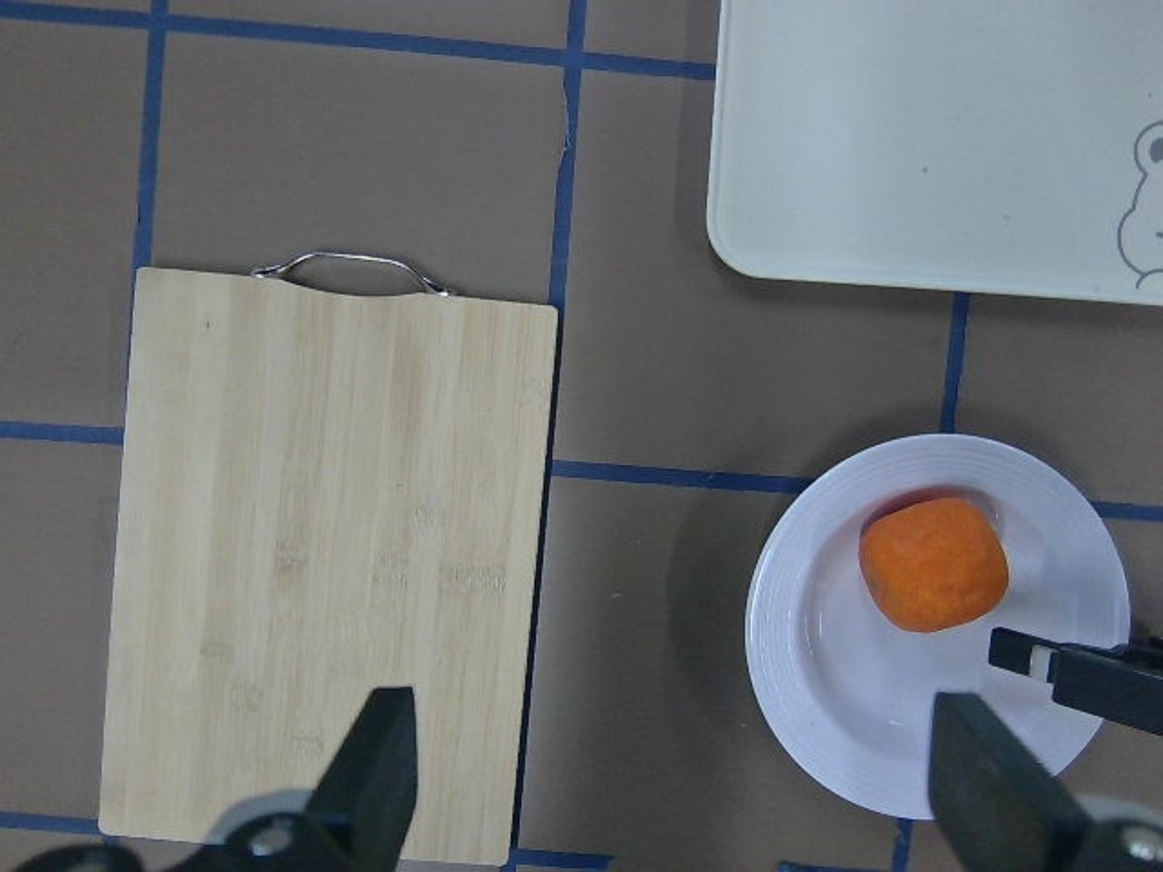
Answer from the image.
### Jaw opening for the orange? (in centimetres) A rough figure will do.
About 7 centimeters.

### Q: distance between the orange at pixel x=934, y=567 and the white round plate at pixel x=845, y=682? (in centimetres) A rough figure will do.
About 10 centimeters.

